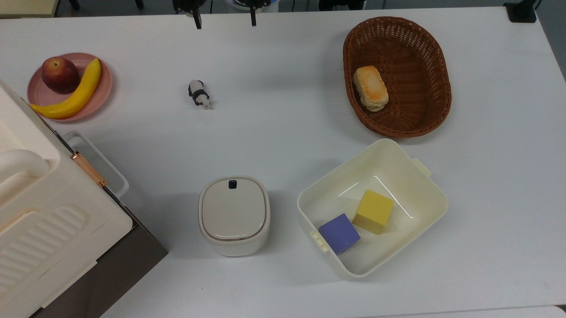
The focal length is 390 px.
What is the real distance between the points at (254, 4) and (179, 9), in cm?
11.9
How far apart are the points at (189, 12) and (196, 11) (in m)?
0.019
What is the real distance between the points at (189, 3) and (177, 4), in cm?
2.2
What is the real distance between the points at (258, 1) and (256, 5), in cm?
0.8
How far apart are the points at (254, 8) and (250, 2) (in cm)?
1.3
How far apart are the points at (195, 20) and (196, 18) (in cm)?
0.5
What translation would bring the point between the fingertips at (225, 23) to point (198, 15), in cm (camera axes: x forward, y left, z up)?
-1.8, 4.3, 0.6
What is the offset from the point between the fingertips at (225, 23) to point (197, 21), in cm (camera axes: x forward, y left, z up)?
-2.1, 4.4, -0.5
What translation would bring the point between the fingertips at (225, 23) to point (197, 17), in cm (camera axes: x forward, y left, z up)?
-2.5, 4.2, 0.1
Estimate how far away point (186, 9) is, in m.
0.628
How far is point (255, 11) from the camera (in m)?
0.644
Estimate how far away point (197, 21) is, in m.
0.653
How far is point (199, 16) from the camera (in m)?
0.661
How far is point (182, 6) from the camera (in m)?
0.624
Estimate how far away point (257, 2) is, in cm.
62.6
